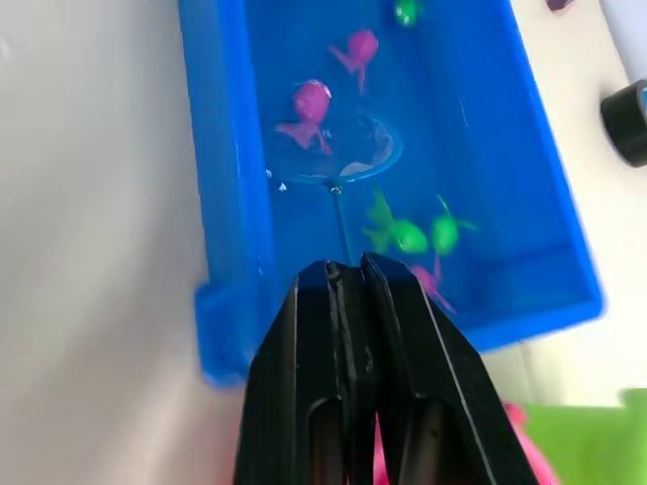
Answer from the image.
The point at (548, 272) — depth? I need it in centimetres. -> Approximately 21.8 centimetres
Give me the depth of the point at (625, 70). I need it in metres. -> Approximately 0.531 metres
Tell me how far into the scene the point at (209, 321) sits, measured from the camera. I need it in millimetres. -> Approximately 164 millimetres
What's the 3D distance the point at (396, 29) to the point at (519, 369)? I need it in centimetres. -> Approximately 24.7 centimetres
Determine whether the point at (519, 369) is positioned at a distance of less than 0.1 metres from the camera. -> No
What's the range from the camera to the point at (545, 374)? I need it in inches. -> Approximately 11.1 inches
